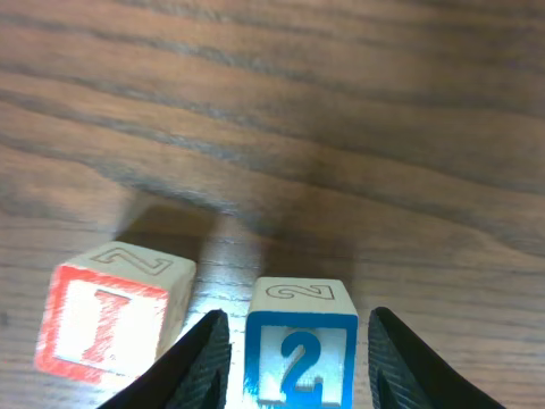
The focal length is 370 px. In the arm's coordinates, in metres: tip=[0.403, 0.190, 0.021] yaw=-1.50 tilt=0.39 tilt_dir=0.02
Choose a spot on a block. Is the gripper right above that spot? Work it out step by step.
Block: pixel (301, 334)
Going straight down, the gripper lands at: (293, 337)
Offset right in the image: about 0.002 m
Offset up in the image: about 0.001 m
Image right, in the arm's axes = (cos(yaw), sin(yaw)) = (cos(-1.50), sin(-1.50)) = (0.071, -0.997)
Image up, in the arm's axes = (-sin(yaw), cos(yaw)) = (0.997, 0.071)
Move = offset right * image right + offset up * image up = 0.002 * (0.071, -0.997) + 0.001 * (0.997, 0.071) = (0.001, -0.002) m
Target = tip + move = (0.403, 0.190) + (0.001, -0.002) = (0.404, 0.188) m
Length of the move = sqrt(0.001^2 + (-0.002)^2) = 0.002 m
Lined up (within 0.02 m)? 0.002 < 0.02, so yes
